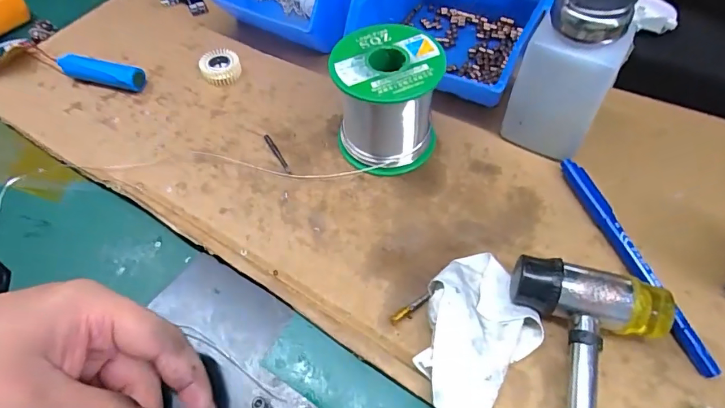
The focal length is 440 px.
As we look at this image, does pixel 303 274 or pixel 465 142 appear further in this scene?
pixel 465 142

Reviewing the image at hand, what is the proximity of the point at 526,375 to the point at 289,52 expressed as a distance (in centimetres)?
30.2

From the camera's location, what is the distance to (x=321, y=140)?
319 mm

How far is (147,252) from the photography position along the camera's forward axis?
28.8 cm

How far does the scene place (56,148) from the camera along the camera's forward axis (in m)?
0.326

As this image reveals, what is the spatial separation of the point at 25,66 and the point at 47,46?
2.8cm

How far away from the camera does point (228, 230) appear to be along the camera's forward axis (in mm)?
278

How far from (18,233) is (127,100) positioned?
124 mm

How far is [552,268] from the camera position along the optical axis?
0.231 metres

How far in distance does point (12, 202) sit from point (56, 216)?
0.118 ft

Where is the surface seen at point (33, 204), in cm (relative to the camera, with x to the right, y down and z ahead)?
(-23.3, 0.0, 30.9)

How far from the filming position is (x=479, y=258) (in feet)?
0.851

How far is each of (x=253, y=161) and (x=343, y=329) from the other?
13.9 cm

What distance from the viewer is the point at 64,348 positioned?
186 mm

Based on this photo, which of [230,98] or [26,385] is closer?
[26,385]

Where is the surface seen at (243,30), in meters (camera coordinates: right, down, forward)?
(-0.108, -0.158, 0.397)

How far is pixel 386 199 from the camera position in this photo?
29.1cm

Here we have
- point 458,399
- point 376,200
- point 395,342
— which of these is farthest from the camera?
point 376,200

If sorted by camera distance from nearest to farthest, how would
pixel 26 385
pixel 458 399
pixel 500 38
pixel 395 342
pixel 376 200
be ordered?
pixel 26 385
pixel 458 399
pixel 395 342
pixel 376 200
pixel 500 38

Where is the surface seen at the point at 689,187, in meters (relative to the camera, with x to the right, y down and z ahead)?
(0.213, -0.011, 0.285)

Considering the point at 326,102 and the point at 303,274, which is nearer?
the point at 303,274

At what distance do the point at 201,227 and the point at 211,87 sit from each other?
0.135m

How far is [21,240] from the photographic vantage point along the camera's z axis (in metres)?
0.296
